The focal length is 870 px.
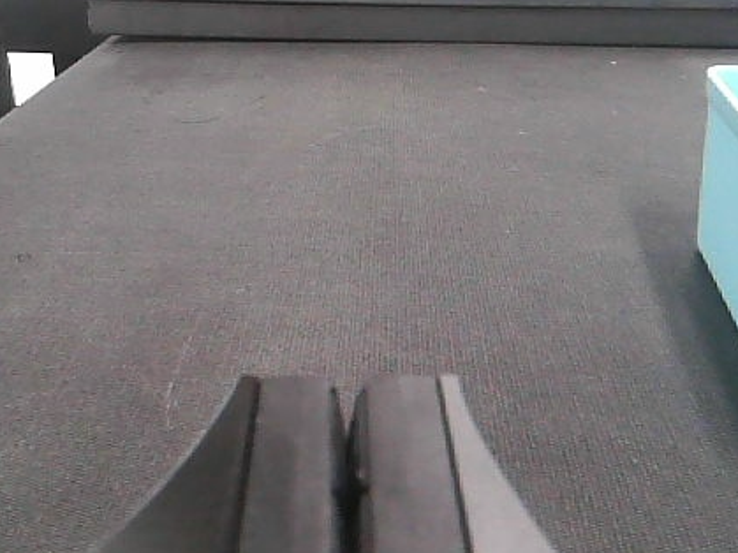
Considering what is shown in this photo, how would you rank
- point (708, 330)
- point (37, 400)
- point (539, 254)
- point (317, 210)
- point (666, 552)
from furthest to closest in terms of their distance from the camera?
point (317, 210) → point (539, 254) → point (708, 330) → point (37, 400) → point (666, 552)

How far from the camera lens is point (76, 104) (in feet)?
2.438

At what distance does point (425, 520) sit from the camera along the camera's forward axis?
8.5 centimetres

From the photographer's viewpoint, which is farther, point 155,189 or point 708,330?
point 155,189

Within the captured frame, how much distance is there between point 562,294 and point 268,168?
0.243m

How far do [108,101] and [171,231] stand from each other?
28.2 centimetres

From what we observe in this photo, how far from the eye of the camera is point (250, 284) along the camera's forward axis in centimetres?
47.0

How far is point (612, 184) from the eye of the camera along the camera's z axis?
60.3cm

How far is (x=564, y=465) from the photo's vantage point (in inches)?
13.95

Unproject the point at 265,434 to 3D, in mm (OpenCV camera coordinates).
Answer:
(-11, 16, 95)

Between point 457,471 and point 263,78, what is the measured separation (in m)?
0.759

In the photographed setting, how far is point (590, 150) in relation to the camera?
660 mm

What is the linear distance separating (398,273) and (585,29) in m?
0.543

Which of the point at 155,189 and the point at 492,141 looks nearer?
the point at 155,189

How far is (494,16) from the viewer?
2.994 ft

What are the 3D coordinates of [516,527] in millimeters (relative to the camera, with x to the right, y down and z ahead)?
(13, 22, 85)

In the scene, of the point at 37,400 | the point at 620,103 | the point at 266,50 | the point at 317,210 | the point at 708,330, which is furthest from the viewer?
the point at 266,50

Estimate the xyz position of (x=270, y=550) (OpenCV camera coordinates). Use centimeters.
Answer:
(-0.8, 2.3, 7.9)

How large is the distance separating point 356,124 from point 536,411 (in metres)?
0.374

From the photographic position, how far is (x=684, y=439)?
37.1cm

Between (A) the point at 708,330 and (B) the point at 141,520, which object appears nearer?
(B) the point at 141,520

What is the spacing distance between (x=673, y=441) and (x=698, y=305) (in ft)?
0.376

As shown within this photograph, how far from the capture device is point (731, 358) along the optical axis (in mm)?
422
